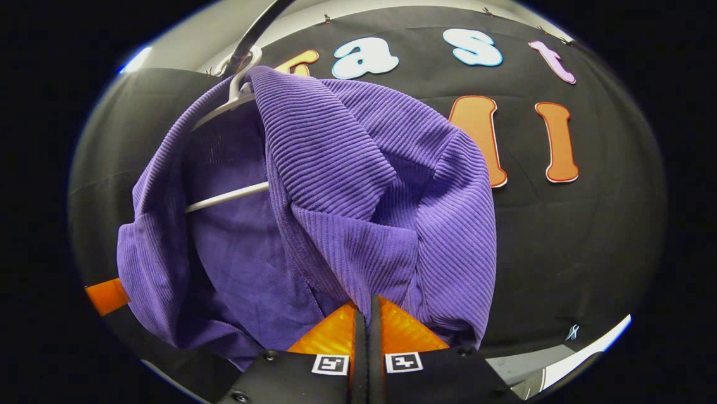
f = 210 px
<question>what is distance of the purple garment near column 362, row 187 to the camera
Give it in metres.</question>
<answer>0.128m.</answer>
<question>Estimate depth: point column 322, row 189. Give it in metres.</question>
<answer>0.118m.</answer>
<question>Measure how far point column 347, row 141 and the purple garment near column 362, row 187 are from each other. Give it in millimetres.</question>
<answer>36mm.</answer>
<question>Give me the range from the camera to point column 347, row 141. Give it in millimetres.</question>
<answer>126mm.</answer>
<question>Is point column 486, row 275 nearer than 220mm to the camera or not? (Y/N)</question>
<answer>Y.</answer>
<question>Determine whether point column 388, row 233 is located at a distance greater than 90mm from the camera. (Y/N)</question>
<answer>Y.</answer>
